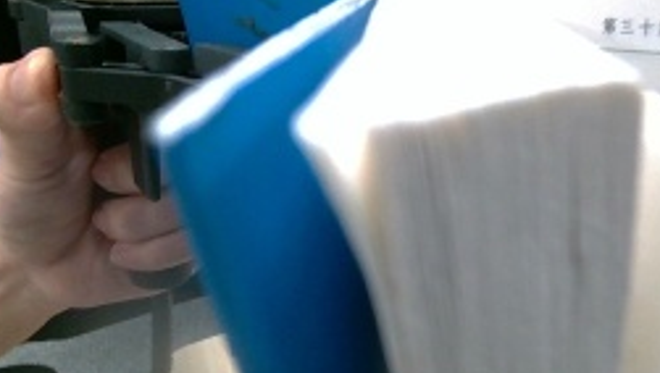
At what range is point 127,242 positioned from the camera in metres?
0.216

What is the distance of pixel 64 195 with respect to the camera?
208 mm

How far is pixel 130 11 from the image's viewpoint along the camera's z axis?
0.631ft

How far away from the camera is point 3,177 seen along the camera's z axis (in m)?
0.201

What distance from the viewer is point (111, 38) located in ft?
0.521

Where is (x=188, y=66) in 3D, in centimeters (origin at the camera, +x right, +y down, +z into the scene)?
(-3.5, -3.0, 14.9)

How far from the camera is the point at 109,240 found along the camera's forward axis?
23.0 cm

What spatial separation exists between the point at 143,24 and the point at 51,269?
102 mm

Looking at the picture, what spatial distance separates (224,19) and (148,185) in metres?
0.059

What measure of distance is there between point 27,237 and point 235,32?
0.120 meters

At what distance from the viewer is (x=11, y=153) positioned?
19.1cm

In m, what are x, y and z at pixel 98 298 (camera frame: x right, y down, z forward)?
(-0.093, 0.046, 0.241)

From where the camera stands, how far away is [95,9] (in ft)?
0.618

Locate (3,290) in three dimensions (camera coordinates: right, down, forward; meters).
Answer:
(-0.135, 0.044, 0.250)

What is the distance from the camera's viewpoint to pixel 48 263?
22.7 centimetres

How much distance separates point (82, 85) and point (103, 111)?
14 millimetres

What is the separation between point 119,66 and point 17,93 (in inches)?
1.74
